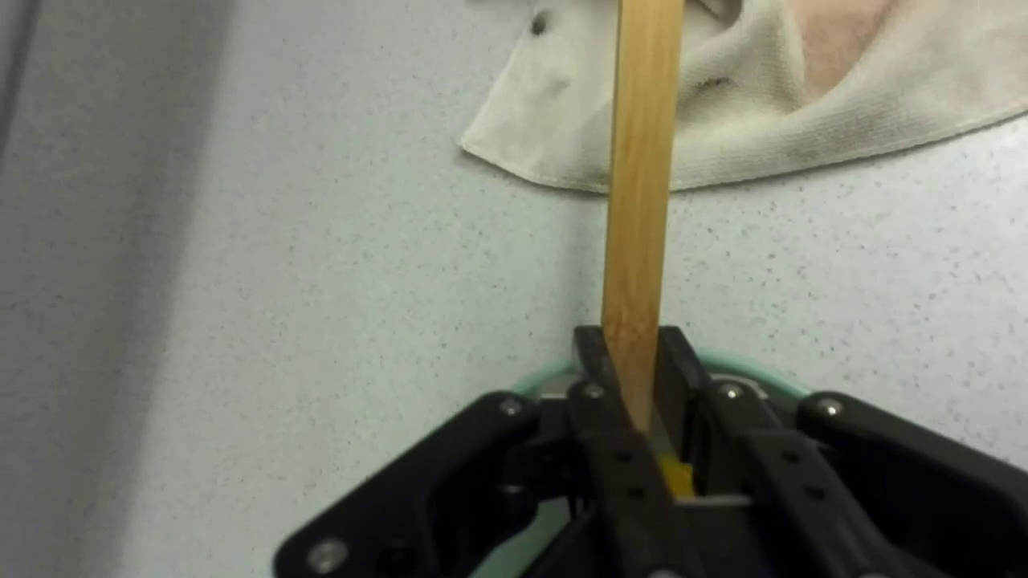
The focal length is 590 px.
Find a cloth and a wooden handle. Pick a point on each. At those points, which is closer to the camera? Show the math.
Cloth: at (826, 81), depth ≈ 25.6 cm
Wooden handle: at (626, 223), depth ≈ 15.8 cm
Comparison: 15.8 < 25.6
Closer: wooden handle
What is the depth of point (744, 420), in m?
0.116
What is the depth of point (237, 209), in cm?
41.0
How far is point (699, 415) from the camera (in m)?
0.127
